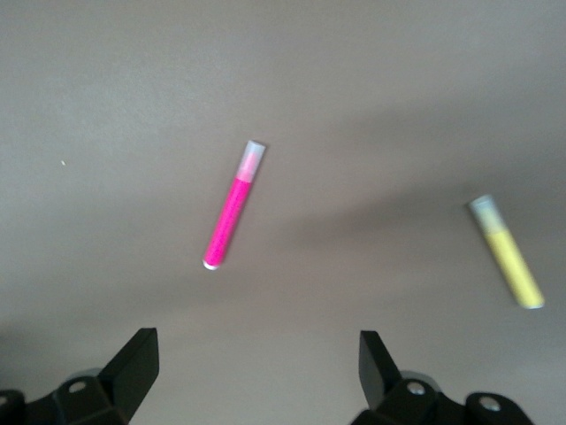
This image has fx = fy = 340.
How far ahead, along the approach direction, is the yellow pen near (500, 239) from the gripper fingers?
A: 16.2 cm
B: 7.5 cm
A
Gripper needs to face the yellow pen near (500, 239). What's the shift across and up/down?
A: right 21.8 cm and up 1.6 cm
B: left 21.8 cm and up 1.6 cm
A
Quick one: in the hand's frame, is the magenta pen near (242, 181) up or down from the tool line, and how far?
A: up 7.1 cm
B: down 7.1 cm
A
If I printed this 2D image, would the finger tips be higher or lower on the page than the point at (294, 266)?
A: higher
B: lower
B
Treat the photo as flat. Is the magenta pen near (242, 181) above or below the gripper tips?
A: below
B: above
B
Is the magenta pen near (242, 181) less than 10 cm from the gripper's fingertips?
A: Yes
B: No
B
